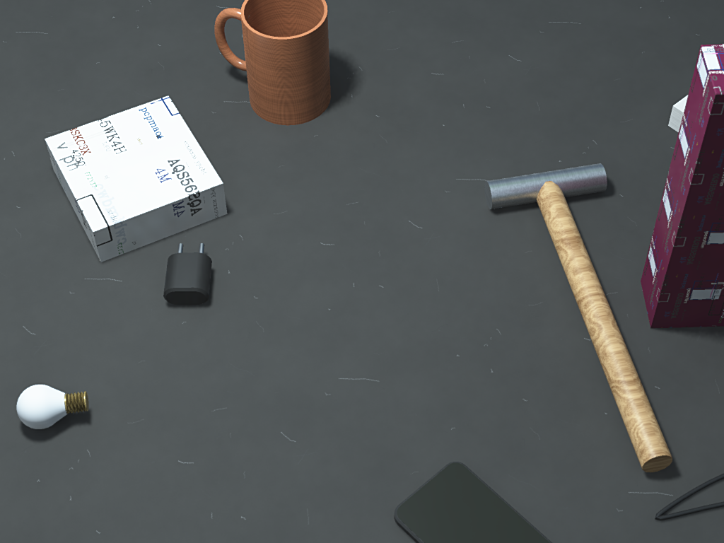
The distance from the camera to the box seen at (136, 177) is 1.159 m.
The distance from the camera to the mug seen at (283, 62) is 1.198 m.
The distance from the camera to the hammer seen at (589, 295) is 1.092 m.
